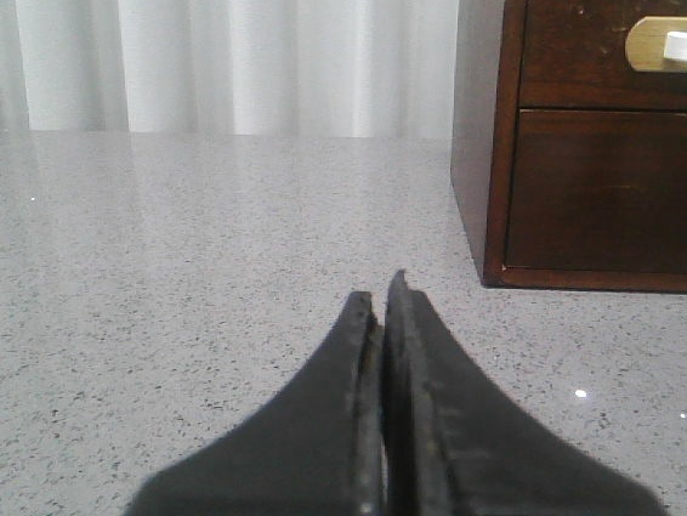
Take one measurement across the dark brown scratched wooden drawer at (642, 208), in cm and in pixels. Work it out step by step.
Physical span: about 9.8 cm
Edges: (640, 271), (646, 113)
Span in pixels = sqrt((646 - 640)^2 + (271 - 113)^2) = 158 px
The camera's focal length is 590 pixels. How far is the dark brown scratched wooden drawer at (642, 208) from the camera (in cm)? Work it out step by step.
Depth = focal length * physical span / span in pixels = 590 * 9.8 / 158 = 36.6 cm
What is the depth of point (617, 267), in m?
0.37
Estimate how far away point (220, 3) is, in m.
0.74
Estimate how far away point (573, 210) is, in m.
0.36
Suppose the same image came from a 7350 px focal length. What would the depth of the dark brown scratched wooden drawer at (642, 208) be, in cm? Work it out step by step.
Depth = focal length * physical span / span in pixels = 7350 * 9.8 / 158 = 455.9 cm
